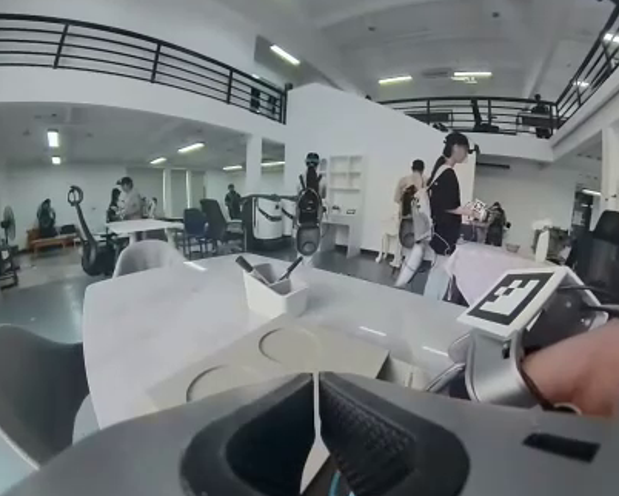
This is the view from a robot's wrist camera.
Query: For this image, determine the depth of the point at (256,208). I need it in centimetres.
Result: 393.2cm
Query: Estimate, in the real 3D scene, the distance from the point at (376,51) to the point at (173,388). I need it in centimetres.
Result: 760.1cm
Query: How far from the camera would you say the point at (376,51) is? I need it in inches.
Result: 200.3in
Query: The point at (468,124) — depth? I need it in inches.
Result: 163.3in
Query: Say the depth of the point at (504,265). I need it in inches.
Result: 44.8in
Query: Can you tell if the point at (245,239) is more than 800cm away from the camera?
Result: no
